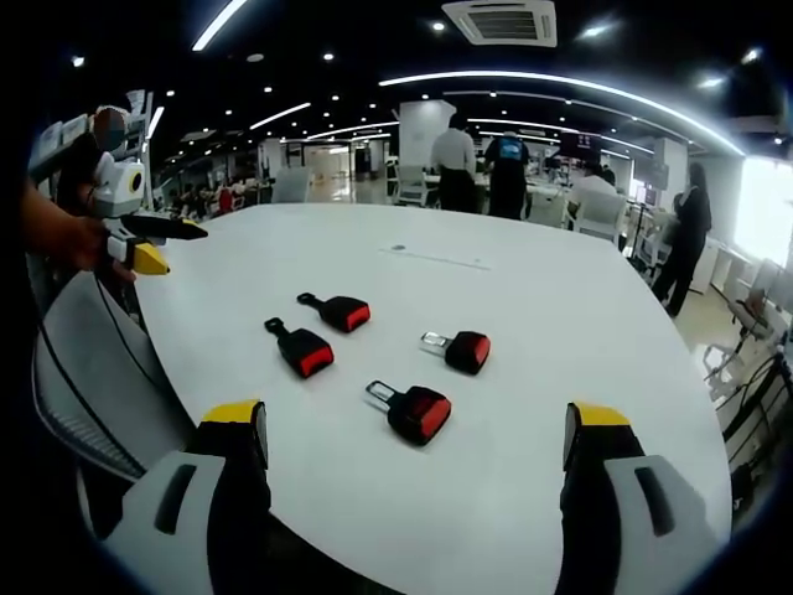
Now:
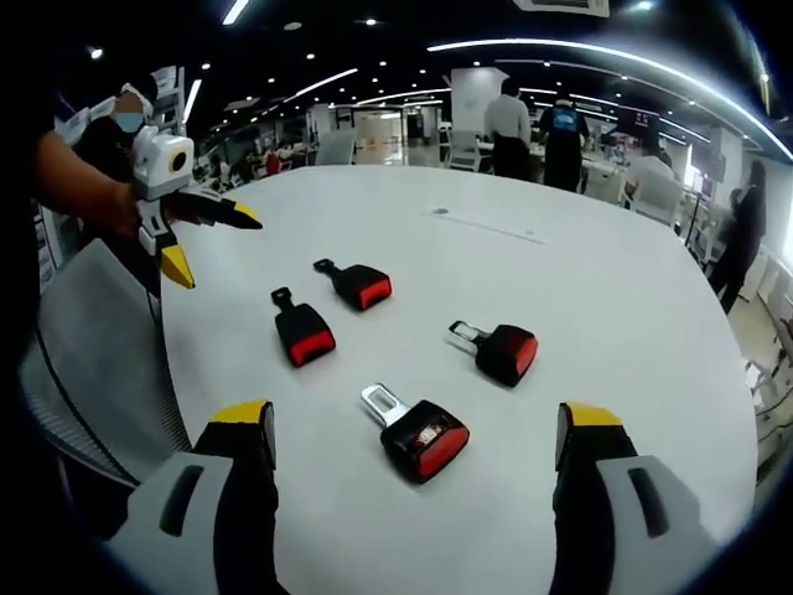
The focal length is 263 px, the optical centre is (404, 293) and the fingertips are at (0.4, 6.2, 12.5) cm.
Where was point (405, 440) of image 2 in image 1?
[408, 412]
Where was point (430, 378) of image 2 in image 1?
[413, 375]
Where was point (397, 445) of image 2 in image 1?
[403, 416]
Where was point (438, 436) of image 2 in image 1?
[430, 406]
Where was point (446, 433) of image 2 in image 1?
[435, 403]
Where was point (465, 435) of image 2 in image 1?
[449, 407]
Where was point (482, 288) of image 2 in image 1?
[442, 308]
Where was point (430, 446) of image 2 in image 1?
[426, 413]
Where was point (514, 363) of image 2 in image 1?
[475, 356]
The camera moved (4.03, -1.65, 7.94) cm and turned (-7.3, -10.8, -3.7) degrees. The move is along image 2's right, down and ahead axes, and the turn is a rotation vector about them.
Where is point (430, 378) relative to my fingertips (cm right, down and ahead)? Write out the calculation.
Same point in image 1: (413, 375)
Lens distortion: small
Without the rotation = (413, 375) rotated by (7.3, 10.8, 3.7) degrees = (458, 343)
Disparity in y = 343 - 378 = -35 px
Pixels from centre = 343 - 293 = 50 px
Depth = (focal length * move down - pixels from centre * move ahead) / disparity = (263 * (-1.65) - 50 * 7.94) / (-35) = (-433.95 - 397) / (-35) = -830.95 / (-35) = 23.7 cm
Right of the camera ≈ 2.5 cm
Down from the camera ≈ 8.0 cm
Offset = (right, down, depth) - fingertips = (2.5, 8.0, 23.7) - (0.4, 6.2, 12.5) = (2.1, 1.8, 11.2) cm
Between the fingers? no
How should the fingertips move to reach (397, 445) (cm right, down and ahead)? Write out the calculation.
Same point in image 1: (403, 416)
Lens distortion: too large to triangulate
Estimated depth ≈ 15.7 cm
Right of the camera ≈ -0.5 cm
Down from the camera ≈ 10.3 cm
Offset = (right, down, depth) - fingertips = (-0.5, 10.3, 15.7) - (0.4, 6.2, 12.5) = (-0.9, 4.1, 3.2) cm
Between the fingers? no
